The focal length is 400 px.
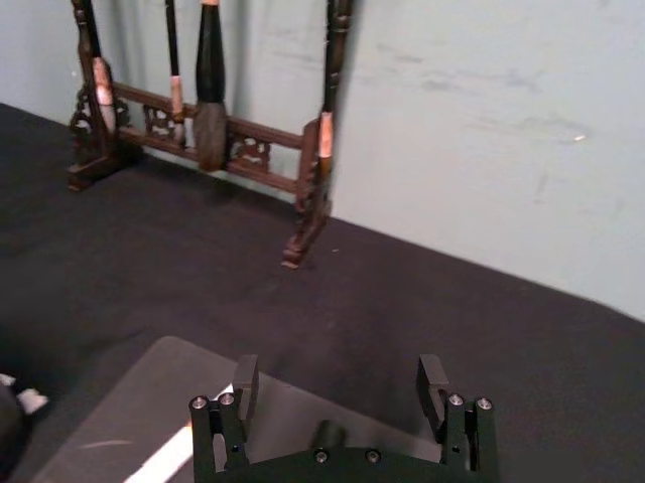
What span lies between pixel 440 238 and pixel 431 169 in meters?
0.075

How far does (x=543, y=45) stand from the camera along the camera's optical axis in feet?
0.936

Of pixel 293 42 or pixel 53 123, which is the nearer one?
pixel 293 42

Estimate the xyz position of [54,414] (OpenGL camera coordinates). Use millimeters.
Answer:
(-162, -105, -240)

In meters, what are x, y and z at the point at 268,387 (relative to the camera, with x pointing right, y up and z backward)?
(-0.035, -0.100, -0.270)

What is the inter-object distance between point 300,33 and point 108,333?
0.294 metres

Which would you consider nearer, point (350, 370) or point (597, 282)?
point (350, 370)

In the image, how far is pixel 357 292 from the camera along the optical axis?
0.353 metres

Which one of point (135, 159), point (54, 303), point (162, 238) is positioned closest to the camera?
point (54, 303)

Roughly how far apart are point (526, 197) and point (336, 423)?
0.253m

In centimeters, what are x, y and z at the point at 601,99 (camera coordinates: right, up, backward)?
(20.7, 10.6, -29.0)

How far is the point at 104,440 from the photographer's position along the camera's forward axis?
9.06 inches

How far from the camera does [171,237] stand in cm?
38.2

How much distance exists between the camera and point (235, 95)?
0.407 meters

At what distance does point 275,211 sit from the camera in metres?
0.434

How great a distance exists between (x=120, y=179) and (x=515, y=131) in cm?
40.5

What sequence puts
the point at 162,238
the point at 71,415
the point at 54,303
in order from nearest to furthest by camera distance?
the point at 71,415 → the point at 54,303 → the point at 162,238

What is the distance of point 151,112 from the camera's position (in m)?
0.392

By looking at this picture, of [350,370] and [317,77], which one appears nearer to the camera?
[350,370]

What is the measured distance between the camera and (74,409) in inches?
9.61

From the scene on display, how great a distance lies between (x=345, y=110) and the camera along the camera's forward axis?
0.369 m

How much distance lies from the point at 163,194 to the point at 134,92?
10.8cm

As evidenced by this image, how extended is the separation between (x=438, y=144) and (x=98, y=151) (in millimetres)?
353
